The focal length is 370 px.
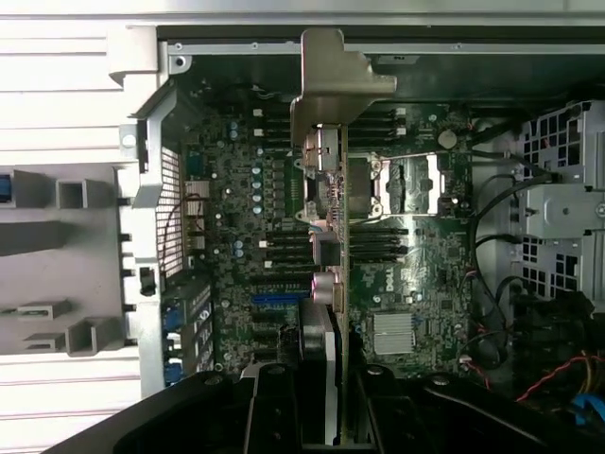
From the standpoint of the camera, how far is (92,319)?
1.330 ft

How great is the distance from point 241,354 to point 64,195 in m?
0.244

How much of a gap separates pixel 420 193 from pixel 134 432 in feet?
1.210

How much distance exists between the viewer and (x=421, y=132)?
39.9 cm

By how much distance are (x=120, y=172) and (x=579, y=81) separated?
46.1cm

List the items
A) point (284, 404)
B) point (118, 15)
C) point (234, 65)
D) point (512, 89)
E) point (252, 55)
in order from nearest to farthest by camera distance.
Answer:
1. point (284, 404)
2. point (252, 55)
3. point (234, 65)
4. point (512, 89)
5. point (118, 15)

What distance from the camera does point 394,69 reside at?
305 mm

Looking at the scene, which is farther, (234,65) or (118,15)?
(118,15)

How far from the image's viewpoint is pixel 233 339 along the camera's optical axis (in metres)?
0.405

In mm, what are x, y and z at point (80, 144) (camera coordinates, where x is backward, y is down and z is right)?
(-407, -96, -244)

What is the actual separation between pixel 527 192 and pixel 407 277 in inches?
5.67

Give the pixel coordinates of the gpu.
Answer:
[325,163]

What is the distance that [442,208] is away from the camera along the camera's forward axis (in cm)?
39.6

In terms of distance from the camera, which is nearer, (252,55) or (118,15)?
(252,55)

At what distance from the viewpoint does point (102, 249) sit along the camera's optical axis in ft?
1.341

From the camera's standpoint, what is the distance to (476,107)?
0.404 meters

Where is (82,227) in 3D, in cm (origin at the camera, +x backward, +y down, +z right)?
(-40.6, -0.4, -24.1)

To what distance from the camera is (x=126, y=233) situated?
0.415 m
